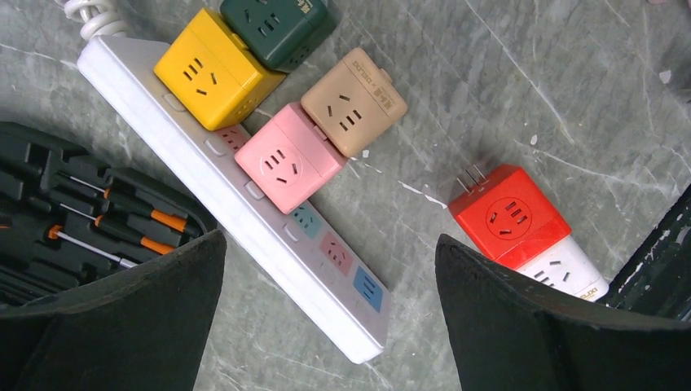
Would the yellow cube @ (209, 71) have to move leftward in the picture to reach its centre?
No.
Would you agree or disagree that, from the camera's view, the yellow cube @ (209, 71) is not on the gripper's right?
Agree.
